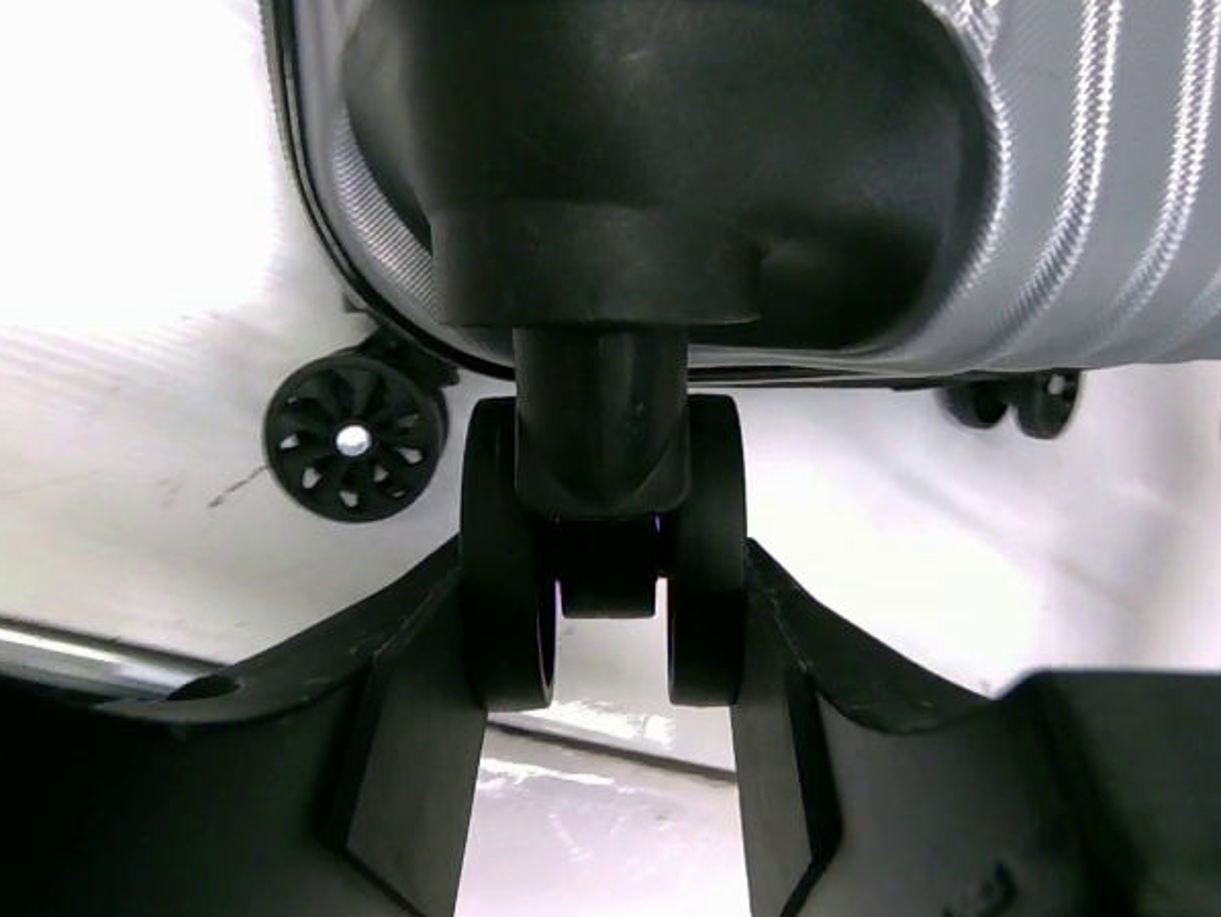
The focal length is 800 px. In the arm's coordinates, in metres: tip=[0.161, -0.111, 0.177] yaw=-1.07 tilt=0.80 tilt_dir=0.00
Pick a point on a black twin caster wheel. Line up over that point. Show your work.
Black twin caster wheel: at (603, 548)
Going straight down, the gripper lands at: (607, 543)
Gap right in the image: about -0.011 m
Gap up in the image: about 0.007 m
Image right, in the arm's axes = (cos(yaw), sin(yaw)) = (cos(-1.07), sin(-1.07)) = (0.480, -0.877)
Image up, in the arm's axes = (-sin(yaw), cos(yaw)) = (0.877, 0.480)
Move = gap right * image right + gap up * image up = -0.011 * (0.480, -0.877) + 0.007 * (0.877, 0.480) = (0.001, 0.013) m
Goal = tip + move = (0.161, -0.111) + (0.001, 0.013) = (0.162, -0.098) m
Length of the move = sqrt(0.001^2 + 0.013^2) = 0.013 m
Lined up before moving (within 0.02 m)? 0.013 < 0.02, so yes
